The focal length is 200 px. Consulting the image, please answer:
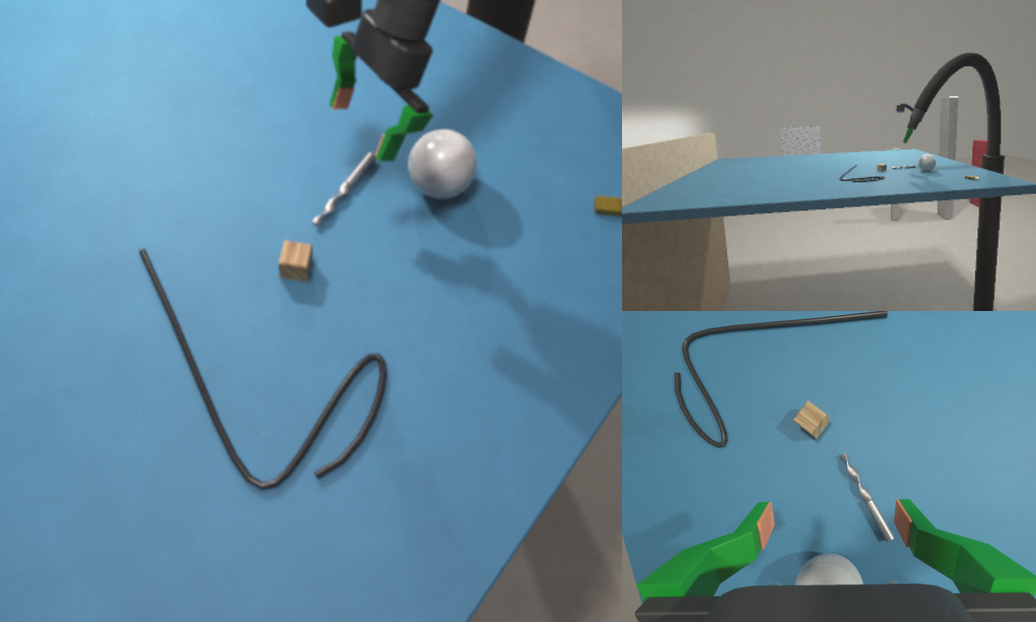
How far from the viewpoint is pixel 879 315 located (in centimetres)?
23.4

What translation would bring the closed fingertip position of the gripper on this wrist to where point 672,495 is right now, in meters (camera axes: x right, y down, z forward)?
(-0.211, 0.011, 0.147)

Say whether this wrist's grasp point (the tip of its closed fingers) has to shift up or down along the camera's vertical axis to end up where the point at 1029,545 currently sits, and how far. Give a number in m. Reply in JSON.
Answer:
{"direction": "down", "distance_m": 0.050}

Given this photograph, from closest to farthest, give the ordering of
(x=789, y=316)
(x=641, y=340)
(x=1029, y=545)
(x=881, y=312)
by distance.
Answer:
1. (x=1029, y=545)
2. (x=881, y=312)
3. (x=789, y=316)
4. (x=641, y=340)

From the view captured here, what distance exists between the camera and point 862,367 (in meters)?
0.238

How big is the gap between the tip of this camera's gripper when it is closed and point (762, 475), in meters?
0.154

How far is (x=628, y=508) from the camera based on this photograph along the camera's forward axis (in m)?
0.281

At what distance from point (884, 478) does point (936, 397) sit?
0.104 meters

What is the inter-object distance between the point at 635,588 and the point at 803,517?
1.661 metres

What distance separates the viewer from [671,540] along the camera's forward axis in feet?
0.872

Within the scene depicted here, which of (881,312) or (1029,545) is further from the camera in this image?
(881,312)

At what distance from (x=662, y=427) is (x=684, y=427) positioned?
3.6 cm

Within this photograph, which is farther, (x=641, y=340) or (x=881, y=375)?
(x=641, y=340)

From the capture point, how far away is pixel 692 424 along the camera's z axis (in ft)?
0.868

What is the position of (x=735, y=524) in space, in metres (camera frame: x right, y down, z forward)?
(-0.117, 0.072, 0.252)

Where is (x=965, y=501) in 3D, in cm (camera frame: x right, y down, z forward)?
(14.2, 3.6, 21.0)

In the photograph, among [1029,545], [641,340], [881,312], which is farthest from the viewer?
[641,340]

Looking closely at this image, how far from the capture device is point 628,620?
4.021 ft

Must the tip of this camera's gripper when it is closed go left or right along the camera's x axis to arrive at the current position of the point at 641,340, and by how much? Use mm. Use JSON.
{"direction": "left", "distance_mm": 277}

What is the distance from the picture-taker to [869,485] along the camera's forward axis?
228 millimetres

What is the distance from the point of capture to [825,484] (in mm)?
237

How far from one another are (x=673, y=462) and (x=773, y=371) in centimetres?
18.1

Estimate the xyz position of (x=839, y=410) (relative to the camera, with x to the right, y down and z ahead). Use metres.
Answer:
(0.013, -0.066, 0.239)

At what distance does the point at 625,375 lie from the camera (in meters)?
0.298

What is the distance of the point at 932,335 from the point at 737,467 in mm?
277

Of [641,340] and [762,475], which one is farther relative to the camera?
[641,340]

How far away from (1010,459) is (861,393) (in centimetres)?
16.9
